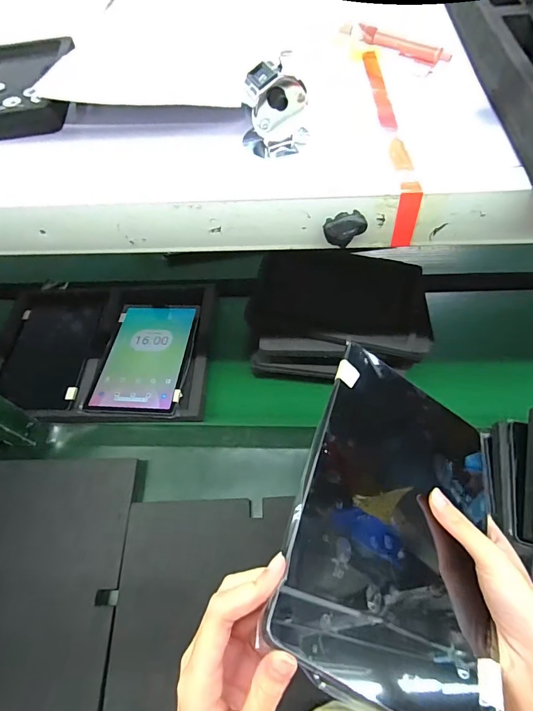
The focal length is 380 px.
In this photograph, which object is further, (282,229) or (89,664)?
(89,664)

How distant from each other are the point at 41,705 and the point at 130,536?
21.9 cm

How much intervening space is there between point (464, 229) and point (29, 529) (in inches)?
27.72

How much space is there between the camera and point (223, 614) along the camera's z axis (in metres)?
0.21

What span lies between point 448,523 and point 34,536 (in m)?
0.60

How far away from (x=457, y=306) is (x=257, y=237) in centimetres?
96.7

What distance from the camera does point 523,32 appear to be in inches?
12.92

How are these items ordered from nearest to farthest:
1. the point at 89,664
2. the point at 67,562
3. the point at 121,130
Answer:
the point at 121,130 < the point at 89,664 < the point at 67,562

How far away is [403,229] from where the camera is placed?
0.29 metres

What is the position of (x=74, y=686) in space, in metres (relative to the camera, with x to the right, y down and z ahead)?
(-0.253, 0.435, 0.504)

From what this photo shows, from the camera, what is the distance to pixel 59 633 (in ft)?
1.74

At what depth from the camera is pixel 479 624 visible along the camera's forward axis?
0.887ft

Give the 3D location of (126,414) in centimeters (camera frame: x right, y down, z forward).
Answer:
(-24.3, 10.3, 66.4)

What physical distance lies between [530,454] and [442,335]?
676 millimetres

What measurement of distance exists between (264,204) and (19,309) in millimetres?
786

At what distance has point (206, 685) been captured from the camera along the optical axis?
0.20 metres

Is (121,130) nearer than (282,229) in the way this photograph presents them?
No

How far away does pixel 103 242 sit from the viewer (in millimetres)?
314

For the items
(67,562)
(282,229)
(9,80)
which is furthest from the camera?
(67,562)

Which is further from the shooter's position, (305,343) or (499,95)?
(305,343)

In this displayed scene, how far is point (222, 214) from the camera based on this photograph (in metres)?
0.28

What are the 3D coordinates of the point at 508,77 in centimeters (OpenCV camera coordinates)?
(18.4, -21.2, 29.2)

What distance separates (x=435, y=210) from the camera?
27.3 cm
